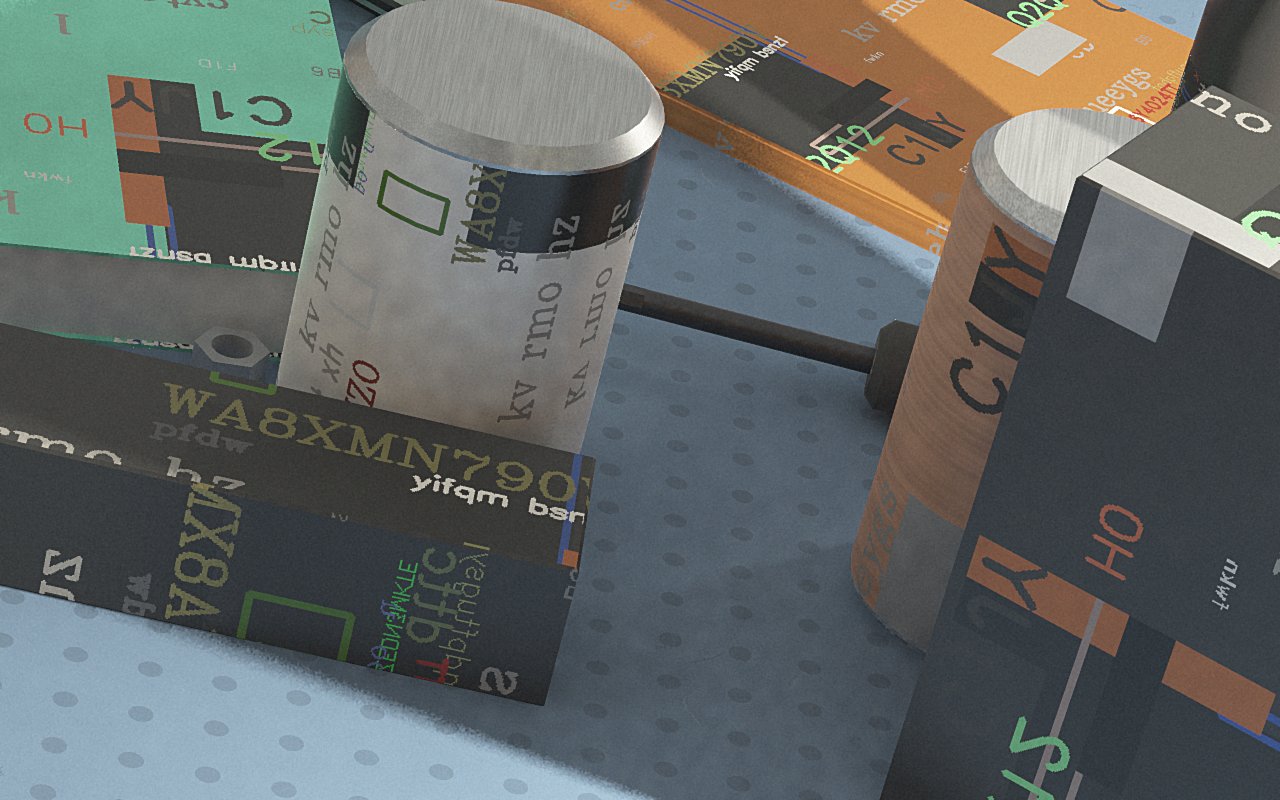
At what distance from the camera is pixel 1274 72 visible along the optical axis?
108.7 centimetres

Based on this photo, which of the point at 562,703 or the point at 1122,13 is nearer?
the point at 562,703

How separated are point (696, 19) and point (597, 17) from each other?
0.031m

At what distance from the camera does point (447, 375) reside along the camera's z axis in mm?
978

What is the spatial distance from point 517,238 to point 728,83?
0.266m

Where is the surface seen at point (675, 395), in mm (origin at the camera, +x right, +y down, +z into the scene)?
(9, -1, 1088)

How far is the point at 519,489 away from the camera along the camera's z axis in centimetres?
96.7

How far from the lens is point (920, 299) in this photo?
1.156 metres

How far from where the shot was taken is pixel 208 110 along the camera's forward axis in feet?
3.621

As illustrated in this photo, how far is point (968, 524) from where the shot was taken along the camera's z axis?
92.1 centimetres

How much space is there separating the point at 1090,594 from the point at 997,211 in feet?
0.319

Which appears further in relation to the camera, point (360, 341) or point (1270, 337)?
point (360, 341)

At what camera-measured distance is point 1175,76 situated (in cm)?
128.1

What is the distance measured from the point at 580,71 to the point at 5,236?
5.90 inches

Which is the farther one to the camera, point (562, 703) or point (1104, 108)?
point (1104, 108)

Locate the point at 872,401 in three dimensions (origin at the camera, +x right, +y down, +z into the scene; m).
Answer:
(0.059, 0.000, 1.094)

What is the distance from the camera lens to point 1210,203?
878 millimetres

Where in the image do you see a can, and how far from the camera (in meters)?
(473, 220), 0.956 meters
